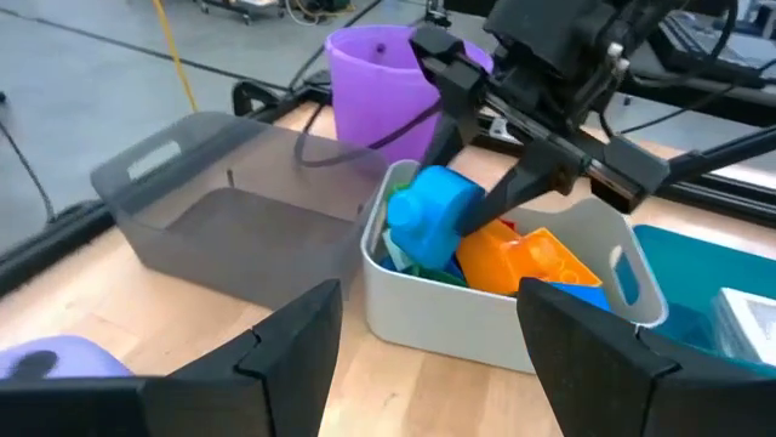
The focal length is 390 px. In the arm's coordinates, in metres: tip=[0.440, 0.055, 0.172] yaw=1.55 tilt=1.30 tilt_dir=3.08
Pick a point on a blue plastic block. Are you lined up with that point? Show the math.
Blue plastic block: at (431, 216)
Going straight down, the gripper lands: below the picture
Error right in the picture ≈ 0.025 m
Error up in the picture ≈ 0.134 m
Picture right, in the arm's axes = (cos(yaw), sin(yaw)) = (cos(1.55), sin(1.55)) = (0.021, 1.000)
Picture up, in the arm's axes = (-sin(yaw), cos(yaw)) = (-1.000, 0.021)
Move = error right × picture right + error up × picture up = 0.025 × (0.021, 1.000) + 0.134 × (-1.000, 0.021) = (-0.133, 0.028) m
New position = tip + move = (0.440, 0.055) + (-0.133, 0.028) = (0.307, 0.083) m
Distance to move = √((-0.133)² + 0.028²) = 0.136 m
Lined up (within 0.02 m)? 0.136 ≥ 0.02, so no
